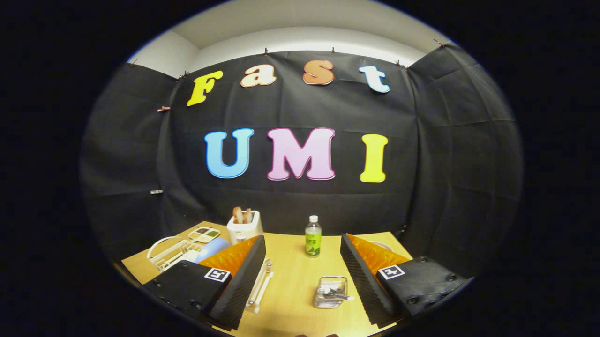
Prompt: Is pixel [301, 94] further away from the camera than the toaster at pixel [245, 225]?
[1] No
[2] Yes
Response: [2]

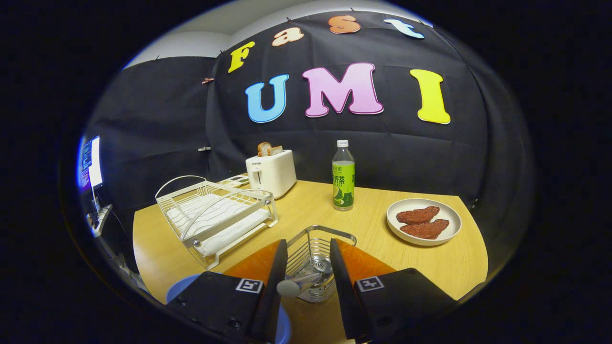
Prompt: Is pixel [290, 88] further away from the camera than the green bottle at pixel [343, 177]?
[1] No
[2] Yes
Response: [2]

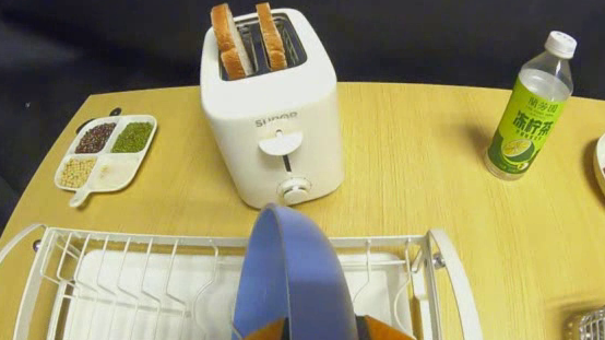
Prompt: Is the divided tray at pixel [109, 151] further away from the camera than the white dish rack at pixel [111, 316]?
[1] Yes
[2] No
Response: [1]

